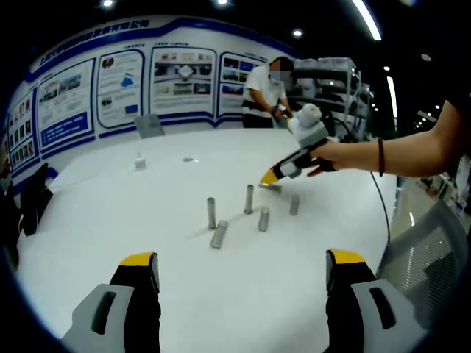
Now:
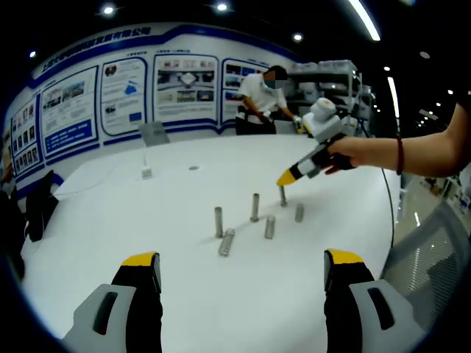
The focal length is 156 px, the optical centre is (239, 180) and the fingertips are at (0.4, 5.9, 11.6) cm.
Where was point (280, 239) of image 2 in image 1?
[274, 232]
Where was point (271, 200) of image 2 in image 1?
[265, 192]
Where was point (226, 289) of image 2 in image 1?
[219, 283]
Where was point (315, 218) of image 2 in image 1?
[310, 212]
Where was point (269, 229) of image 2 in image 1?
[263, 221]
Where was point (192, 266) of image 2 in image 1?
[184, 259]
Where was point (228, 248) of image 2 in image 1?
[221, 241]
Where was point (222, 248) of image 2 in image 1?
[215, 241]
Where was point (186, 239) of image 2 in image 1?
[178, 231]
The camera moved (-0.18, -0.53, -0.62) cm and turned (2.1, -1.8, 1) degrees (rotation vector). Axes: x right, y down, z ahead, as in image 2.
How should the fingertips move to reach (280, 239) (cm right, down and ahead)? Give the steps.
Match in image 1: (274, 232)
Lens distortion: small
Without the rotation = (274, 232) rotated by (-2.1, 1.8, -1) degrees = (281, 238)
Disparity in x = 281 - 280 = 1 px, too small to triangulate
Depth by eye: about 25.2 cm
Right of the camera: about 7.1 cm
Down from the camera: about 10.3 cm
From the fingertips = (right, down, depth) - fingertips = (7.1, 10.3, 25.2) - (0.4, 5.9, 11.6) = (6.7, 4.4, 13.6) cm
Is that point where the fingertips would close? no
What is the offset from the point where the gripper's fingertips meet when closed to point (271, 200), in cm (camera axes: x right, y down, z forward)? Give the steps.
Match in image 1: (265, 192)
Lens distortion: small
Without the rotation = (265, 192) rotated by (-2.1, 1.8, -1) degrees = (270, 197)
Disparity in y = 197 - 200 = -3 px, too small to triangulate
Depth by eye: about 37.0 cm
Right of the camera = (x - centre x) * depth / focal length = (271 - 239) * 37.0 / 156 = 7.6 cm
Down from the camera = (y - centre y) * depth / focal length = (200 - 180) * 37.0 / 156 = 4.7 cm
From the fingertips = (right, down, depth) - fingertips = (7.6, 4.7, 37.0) - (0.4, 5.9, 11.6) = (7.2, -1.2, 25.4) cm
Is that point where the fingertips would close? no
